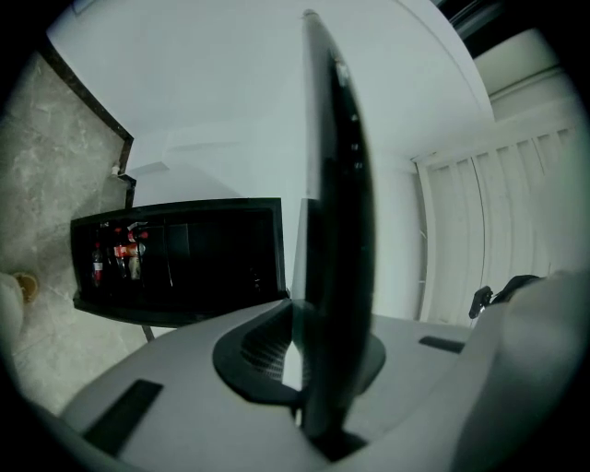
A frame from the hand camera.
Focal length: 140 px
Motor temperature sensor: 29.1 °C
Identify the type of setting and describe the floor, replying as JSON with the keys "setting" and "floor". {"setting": "indoor room", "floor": "grey, marble-like"}
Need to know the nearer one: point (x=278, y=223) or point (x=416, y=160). Should be point (x=278, y=223).
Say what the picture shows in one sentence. It shows a fisheye view of a room with a black box-like unit holding some bottles, behind a tall dark object in the foreground.
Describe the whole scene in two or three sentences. A wide, fisheye view shows an indoor room with pale walls and a grey marble-like floor on the left. A black box-like unit with a few bottles inside stands near the wall, and a tall dark object rises through the middle of the view. On the right there is a white panelled or pleated surface, with smooth grey surfaces along the bottom.
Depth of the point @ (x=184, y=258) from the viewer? Looks like 0.61 metres.
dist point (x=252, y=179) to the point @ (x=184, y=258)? Around 0.58 metres.
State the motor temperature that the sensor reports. 29.1 °C
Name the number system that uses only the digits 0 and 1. Binary
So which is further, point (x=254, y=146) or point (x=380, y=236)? Point (x=380, y=236) is deeper.
